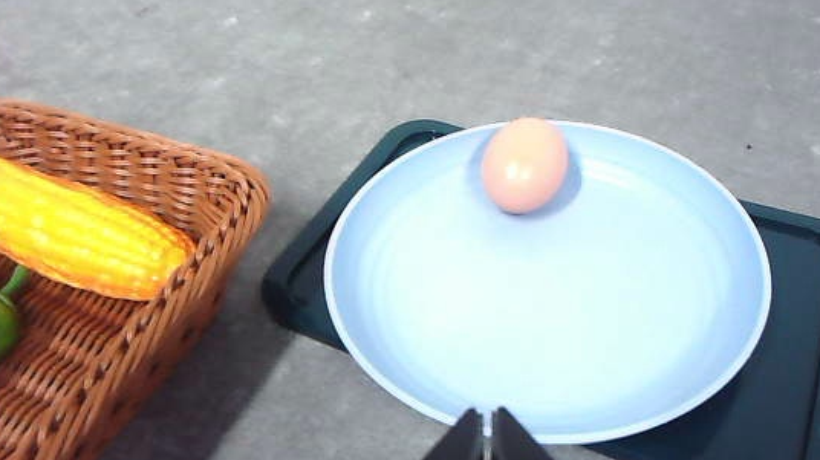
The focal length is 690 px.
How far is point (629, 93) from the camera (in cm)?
44.8
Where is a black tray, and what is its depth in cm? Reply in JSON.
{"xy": [758, 448], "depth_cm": 27.8}
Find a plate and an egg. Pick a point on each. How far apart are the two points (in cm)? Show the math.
Plate: at (595, 314), depth ≈ 32.2 cm
Egg: at (523, 164), depth ≈ 34.2 cm
Difference in the image plane ≈ 8.0 cm
Depth difference = 34.2 - 32.2 = 2.0 cm
Distance = sqrt(difference in the image plane^2 + depth difference^2) = sqrt(8.0^2 + 2.0^2) = 8.2 cm
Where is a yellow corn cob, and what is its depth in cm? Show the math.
Position in the image: (68, 230)
Edge pixels: (61, 282), (93, 188)
Size in the image = sqrt((93 - 61)^2 + (282 - 188)^2) = 99 px
Actual size ≈ 4.6 cm
Distance from the camera = focal length * actual size / size in the image = 690 * 4.6 / 99 = 32.1 cm
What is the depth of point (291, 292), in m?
0.342
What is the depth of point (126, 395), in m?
0.276
